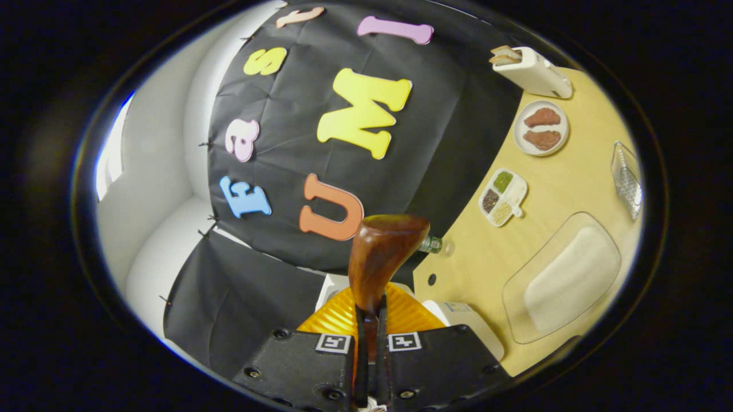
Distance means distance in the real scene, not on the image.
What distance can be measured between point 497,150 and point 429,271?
2.077 ft

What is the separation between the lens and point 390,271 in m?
0.085

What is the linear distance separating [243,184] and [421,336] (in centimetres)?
96.5

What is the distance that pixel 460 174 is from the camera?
0.597 metres

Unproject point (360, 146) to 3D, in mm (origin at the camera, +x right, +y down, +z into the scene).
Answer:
(-27, -272, 638)

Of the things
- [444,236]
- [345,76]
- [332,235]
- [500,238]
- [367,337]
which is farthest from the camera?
[332,235]

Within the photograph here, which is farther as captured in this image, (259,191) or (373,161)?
(259,191)

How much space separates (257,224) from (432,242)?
0.828m

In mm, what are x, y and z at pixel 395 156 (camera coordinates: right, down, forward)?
(100, -223, 630)

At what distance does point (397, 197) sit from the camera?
69.6cm

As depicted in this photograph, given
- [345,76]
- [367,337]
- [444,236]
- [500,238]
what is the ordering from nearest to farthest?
1. [367,337]
2. [500,238]
3. [345,76]
4. [444,236]

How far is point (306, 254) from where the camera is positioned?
866mm

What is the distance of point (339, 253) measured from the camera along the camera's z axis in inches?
33.91

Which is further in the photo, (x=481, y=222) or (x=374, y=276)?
(x=481, y=222)

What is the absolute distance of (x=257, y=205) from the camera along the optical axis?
2.563ft

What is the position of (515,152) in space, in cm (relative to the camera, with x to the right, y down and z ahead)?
(46.1, -20.7, 40.3)

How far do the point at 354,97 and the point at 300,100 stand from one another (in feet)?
0.731

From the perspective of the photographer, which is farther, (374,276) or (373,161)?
(373,161)

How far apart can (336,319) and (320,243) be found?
791 mm

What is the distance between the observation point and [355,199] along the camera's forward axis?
727 mm

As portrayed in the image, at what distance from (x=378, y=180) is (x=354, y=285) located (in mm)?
618

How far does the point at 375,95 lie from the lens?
0.522 meters

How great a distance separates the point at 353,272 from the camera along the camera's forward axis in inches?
3.56
